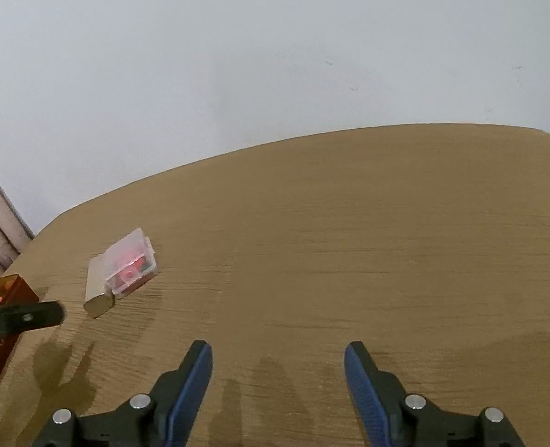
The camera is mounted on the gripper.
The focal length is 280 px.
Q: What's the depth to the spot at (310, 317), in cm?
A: 17.6
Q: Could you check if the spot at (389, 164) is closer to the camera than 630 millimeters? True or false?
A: True
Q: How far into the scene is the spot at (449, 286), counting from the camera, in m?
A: 0.163
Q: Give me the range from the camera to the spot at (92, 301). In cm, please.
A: 23.9
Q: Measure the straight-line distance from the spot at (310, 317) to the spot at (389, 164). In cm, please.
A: 24.5
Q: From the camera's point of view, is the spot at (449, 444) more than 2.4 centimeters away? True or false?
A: True
